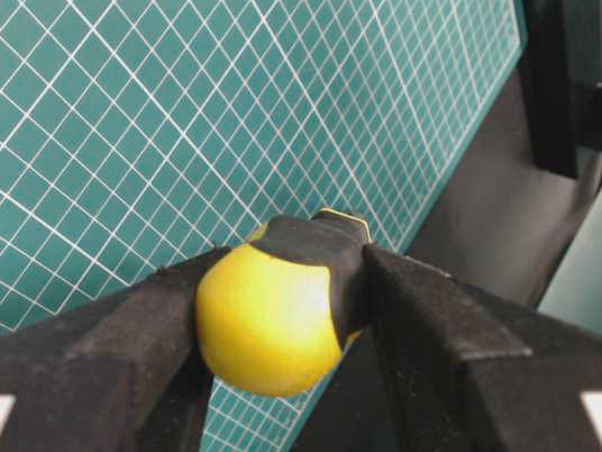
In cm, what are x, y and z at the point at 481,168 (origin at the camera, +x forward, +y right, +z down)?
(41.2, 10.1, -3.2)

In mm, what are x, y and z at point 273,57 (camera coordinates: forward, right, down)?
(240, -9, -55)

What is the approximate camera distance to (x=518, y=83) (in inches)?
15.88

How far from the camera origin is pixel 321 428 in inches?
15.13

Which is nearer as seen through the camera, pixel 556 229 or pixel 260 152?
pixel 260 152

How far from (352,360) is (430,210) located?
0.09 m

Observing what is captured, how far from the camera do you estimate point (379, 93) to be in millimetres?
299

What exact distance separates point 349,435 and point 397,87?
20.9 centimetres

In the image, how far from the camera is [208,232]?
0.819 feet

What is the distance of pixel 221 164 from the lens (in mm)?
241

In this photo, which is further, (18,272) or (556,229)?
(556,229)

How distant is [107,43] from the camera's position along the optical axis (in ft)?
0.62

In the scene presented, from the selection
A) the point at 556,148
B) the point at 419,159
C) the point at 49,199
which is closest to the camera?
the point at 49,199

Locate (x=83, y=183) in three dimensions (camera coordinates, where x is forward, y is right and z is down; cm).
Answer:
(20.0, -6.0, -1.2)

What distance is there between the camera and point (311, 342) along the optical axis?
4.57 inches

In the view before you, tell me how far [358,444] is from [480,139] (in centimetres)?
19.0

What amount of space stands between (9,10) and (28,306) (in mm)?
80

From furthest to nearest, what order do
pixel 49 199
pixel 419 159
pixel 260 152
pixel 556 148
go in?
pixel 556 148 > pixel 419 159 > pixel 260 152 > pixel 49 199

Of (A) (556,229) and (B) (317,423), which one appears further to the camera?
(A) (556,229)

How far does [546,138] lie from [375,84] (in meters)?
0.21

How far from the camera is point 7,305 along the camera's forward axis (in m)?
0.20

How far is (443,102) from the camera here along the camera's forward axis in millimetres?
346

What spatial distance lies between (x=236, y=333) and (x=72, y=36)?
102 mm
